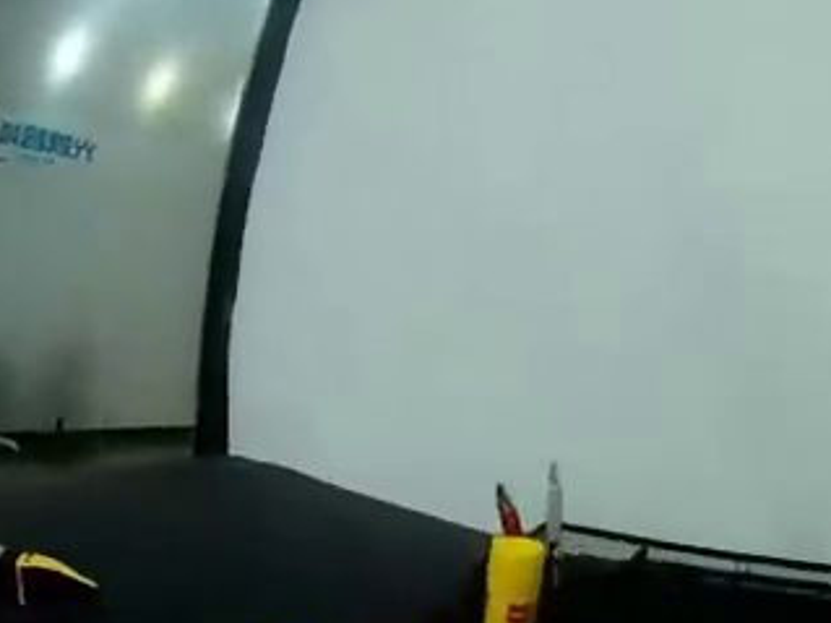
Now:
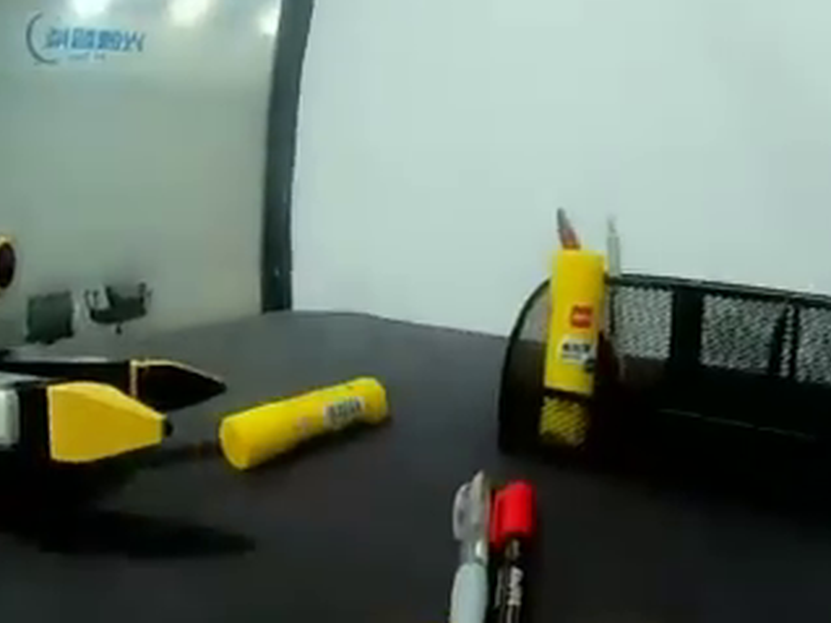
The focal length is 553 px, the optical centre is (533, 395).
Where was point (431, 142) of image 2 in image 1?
[373, 300]
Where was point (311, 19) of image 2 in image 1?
[265, 137]
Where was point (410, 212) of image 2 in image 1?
[349, 372]
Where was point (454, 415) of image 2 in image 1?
out of view
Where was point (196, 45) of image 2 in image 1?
[147, 154]
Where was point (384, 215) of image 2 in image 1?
[322, 369]
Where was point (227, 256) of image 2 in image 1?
[164, 386]
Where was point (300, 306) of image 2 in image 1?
[235, 446]
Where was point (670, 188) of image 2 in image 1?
[617, 384]
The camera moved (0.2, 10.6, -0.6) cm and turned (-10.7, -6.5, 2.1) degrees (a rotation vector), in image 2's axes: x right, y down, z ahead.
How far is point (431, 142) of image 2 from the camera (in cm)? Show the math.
Match in image 1: (373, 300)
Lens distortion: too large to triangulate
Depth ≈ 75.3 cm
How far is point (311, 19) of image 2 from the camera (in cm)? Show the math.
Match in image 1: (265, 137)
Lens distortion: too large to triangulate
Depth ≈ 86.5 cm
